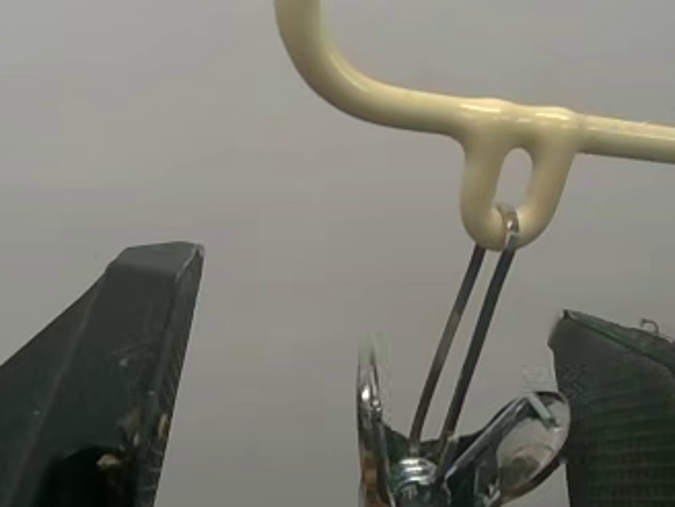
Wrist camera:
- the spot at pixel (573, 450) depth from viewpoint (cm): 10.1
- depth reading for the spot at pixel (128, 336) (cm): 7.4
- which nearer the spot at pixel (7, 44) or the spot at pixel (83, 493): spot at pixel (83, 493)
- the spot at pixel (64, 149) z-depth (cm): 56.8
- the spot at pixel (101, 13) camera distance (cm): 52.9
